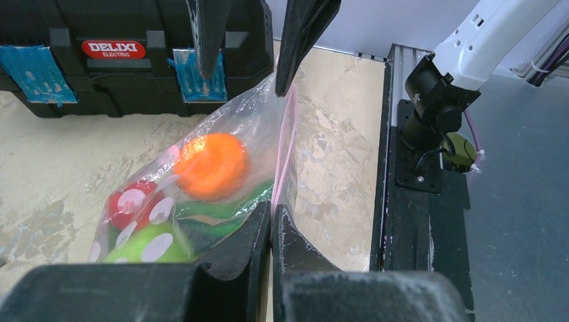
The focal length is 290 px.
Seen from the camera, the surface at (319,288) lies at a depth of 3 cm.
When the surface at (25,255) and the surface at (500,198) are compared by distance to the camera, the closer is the surface at (25,255).
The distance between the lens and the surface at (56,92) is 41 cm.
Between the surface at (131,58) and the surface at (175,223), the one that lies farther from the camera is the surface at (131,58).
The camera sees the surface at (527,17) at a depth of 30 cm.
